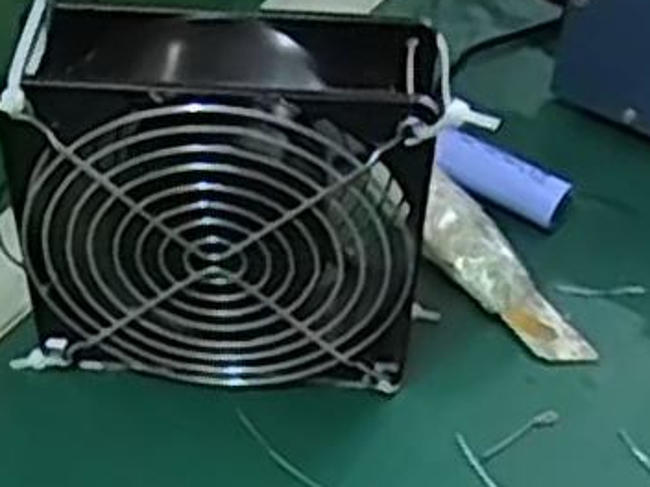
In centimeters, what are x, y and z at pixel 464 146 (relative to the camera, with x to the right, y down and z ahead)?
(5.1, -3.6, 47.1)

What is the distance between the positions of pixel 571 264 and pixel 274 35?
0.156 m

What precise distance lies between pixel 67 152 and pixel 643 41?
0.771 ft

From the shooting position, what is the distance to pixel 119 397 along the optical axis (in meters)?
0.405

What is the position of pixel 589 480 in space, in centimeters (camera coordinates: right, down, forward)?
(8.2, 7.4, 39.2)

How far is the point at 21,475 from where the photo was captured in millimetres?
383

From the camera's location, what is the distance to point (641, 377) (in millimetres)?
420

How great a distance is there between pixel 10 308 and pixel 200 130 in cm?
10.8

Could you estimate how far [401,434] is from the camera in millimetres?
400

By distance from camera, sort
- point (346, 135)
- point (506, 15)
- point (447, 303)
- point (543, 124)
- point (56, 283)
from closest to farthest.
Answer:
point (346, 135), point (56, 283), point (447, 303), point (543, 124), point (506, 15)

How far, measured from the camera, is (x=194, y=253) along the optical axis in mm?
367

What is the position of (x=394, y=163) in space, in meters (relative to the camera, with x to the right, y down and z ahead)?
(0.019, -0.022, 0.343)

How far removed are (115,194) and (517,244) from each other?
0.543 feet

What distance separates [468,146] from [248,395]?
0.433 ft

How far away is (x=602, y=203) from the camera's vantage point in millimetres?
466

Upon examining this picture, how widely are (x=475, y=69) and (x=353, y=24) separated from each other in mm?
176

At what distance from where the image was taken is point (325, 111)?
0.335 m

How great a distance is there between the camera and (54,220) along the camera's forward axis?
36.1cm

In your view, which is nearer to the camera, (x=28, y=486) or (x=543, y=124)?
(x=28, y=486)

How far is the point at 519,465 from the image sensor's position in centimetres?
39.5

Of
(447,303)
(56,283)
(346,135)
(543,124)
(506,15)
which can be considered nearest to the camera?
(346,135)

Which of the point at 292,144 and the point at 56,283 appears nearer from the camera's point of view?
the point at 292,144

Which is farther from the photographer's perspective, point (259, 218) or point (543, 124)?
point (543, 124)
